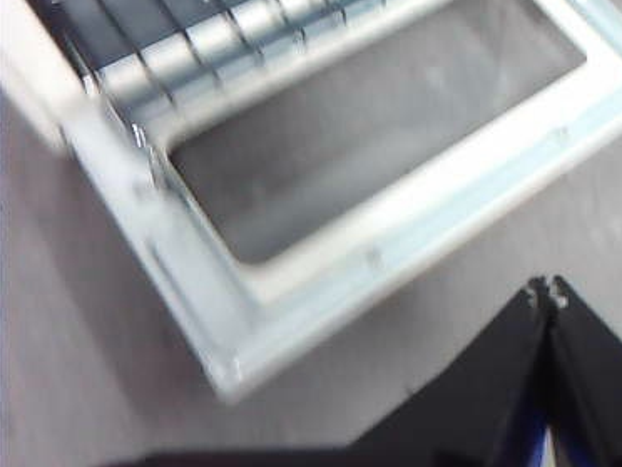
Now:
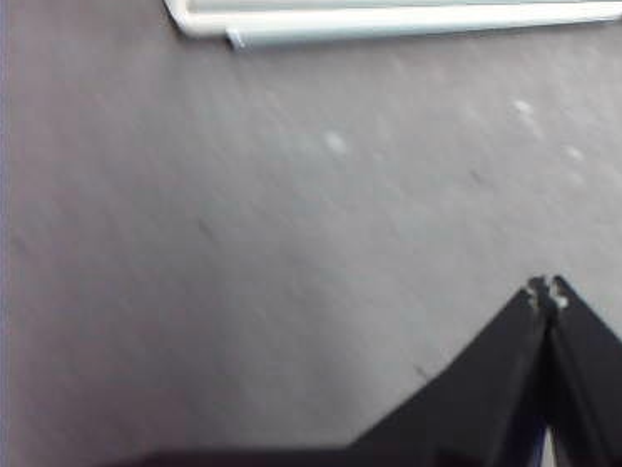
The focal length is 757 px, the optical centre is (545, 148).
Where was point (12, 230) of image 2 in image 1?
out of view
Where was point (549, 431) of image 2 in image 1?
on the gripper
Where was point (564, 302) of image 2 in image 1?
on the gripper
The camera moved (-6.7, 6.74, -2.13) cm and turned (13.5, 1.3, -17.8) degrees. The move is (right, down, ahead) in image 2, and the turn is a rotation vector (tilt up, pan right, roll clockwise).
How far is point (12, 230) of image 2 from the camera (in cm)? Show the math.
In image 1: out of view, so can't triangulate
Depth ≈ 33.7 cm
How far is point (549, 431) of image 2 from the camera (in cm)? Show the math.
In image 1: it moves with the camera, so can't triangulate
Depth ≈ 12.1 cm
